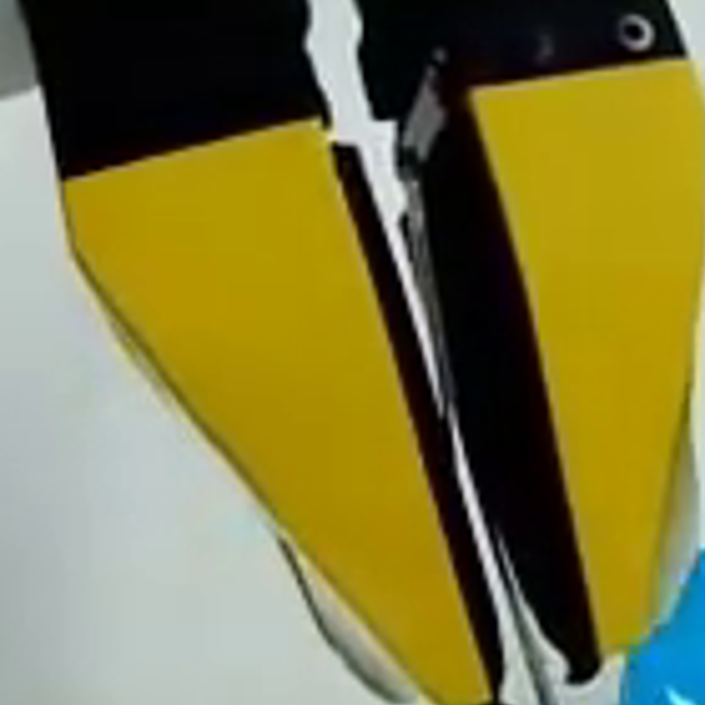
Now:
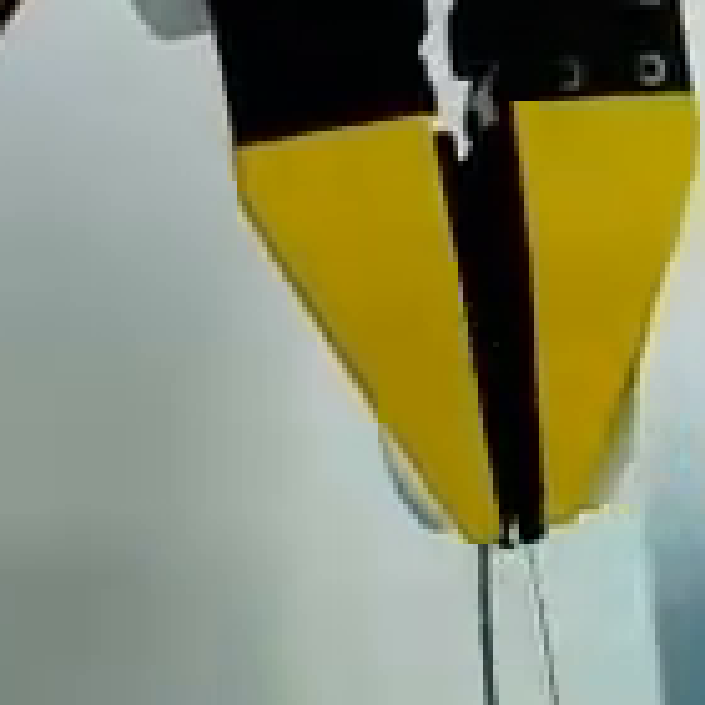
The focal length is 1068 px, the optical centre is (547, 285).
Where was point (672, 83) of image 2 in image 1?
moved
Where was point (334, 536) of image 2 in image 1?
out of view
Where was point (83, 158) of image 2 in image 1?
out of view
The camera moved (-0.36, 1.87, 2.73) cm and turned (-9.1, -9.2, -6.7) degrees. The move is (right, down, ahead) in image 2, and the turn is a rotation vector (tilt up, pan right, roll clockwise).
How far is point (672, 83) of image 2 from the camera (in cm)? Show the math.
Same point in image 1: it moved, so can't triangulate
Depth by eye ≈ 11.6 cm
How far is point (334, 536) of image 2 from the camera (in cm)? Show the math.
Same point in image 1: out of view, so can't triangulate
Depth by eye ≈ 22.7 cm
